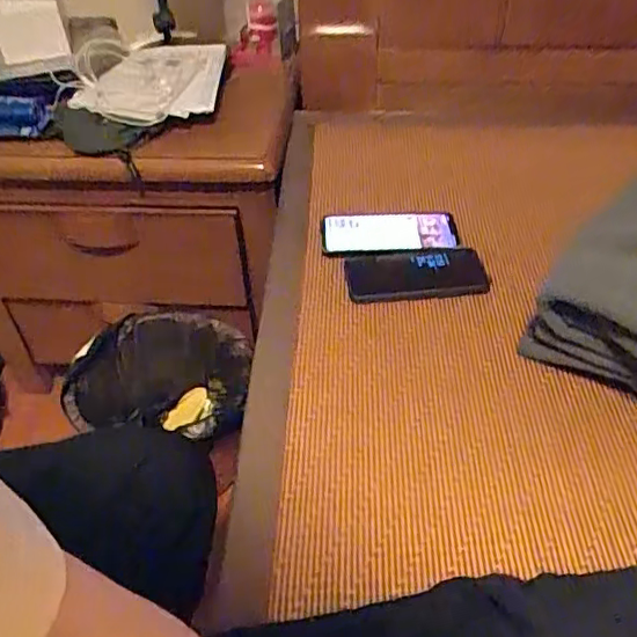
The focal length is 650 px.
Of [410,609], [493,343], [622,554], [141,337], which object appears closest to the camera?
[410,609]

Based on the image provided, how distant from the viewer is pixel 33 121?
34.45 inches

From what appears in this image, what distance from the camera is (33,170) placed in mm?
881

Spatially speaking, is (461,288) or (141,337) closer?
(461,288)

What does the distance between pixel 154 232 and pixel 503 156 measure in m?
0.624

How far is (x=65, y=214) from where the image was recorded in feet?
2.992

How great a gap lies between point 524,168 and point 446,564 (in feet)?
2.815

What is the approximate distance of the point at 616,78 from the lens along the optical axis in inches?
40.90

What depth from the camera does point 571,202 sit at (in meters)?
1.211

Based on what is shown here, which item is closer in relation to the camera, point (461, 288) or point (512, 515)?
point (512, 515)

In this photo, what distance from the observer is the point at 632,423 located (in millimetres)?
574

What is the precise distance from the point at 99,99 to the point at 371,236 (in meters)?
0.427

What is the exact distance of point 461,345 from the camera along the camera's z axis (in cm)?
65.0

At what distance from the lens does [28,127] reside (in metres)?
0.854

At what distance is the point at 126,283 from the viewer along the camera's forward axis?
0.986 metres

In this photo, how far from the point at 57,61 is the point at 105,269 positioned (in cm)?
29.6

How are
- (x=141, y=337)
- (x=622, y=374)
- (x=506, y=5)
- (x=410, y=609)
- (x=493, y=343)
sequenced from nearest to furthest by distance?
(x=410, y=609), (x=622, y=374), (x=493, y=343), (x=506, y=5), (x=141, y=337)

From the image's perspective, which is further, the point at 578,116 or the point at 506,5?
the point at 578,116

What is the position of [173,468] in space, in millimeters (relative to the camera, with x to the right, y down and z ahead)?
(-124, 128, 551)

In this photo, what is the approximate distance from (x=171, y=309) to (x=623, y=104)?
81.2cm

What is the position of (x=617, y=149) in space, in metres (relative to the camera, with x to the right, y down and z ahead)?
(0.526, -0.296, 1.136)

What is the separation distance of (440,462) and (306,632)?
18.3 cm

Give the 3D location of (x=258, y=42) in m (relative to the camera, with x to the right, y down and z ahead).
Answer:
(-0.105, -0.487, 1.141)
